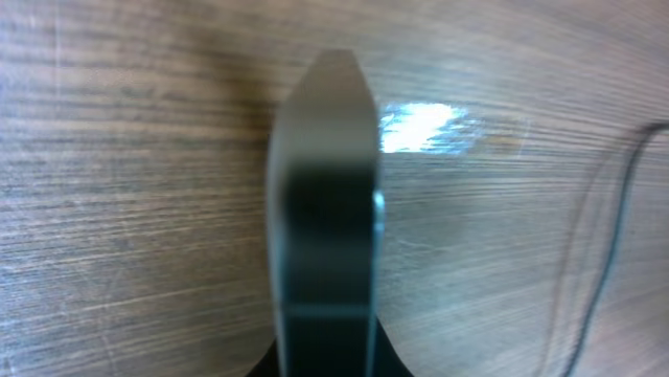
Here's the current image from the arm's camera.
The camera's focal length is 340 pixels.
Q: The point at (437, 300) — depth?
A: 0.157 m
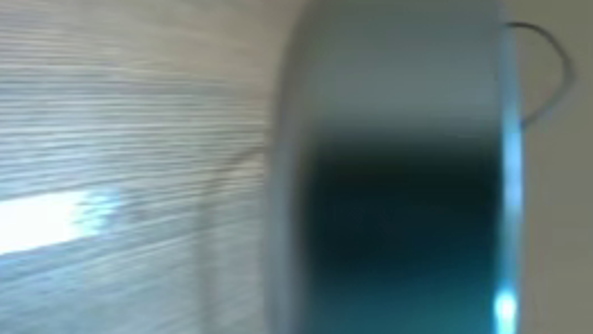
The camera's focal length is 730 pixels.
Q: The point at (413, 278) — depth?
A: 0.051 m
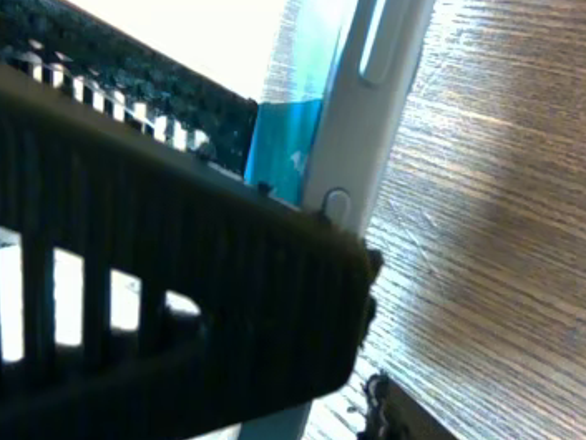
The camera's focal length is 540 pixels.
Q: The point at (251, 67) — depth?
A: 0.182 m
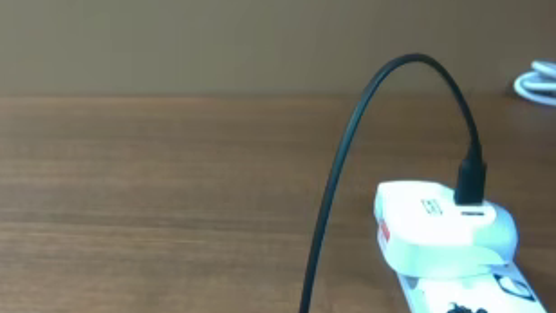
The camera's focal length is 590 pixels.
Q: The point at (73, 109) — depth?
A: 0.579 m
